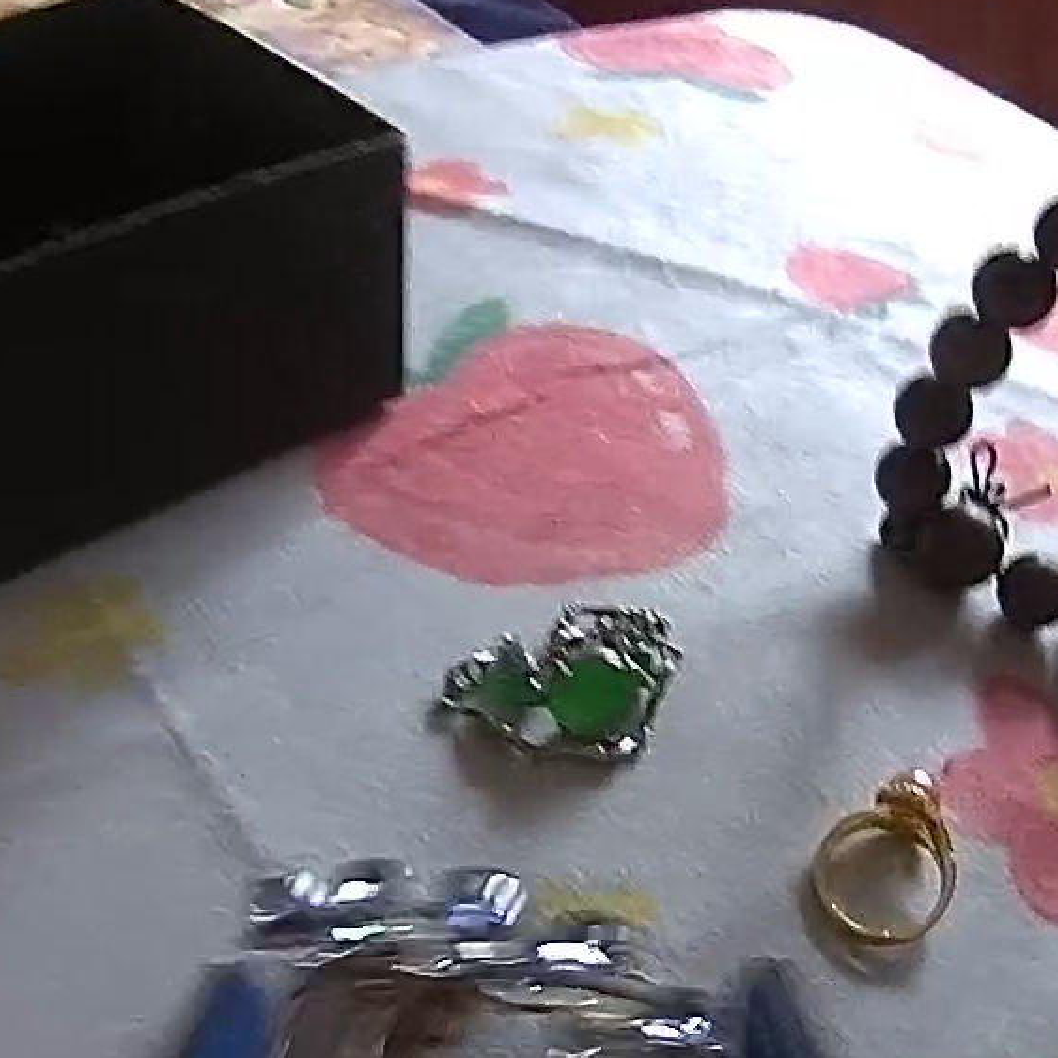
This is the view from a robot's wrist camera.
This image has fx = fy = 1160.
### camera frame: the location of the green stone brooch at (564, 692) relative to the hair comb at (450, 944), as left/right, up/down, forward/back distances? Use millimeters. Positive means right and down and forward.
(+15, -30, +34)

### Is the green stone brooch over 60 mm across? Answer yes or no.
No.

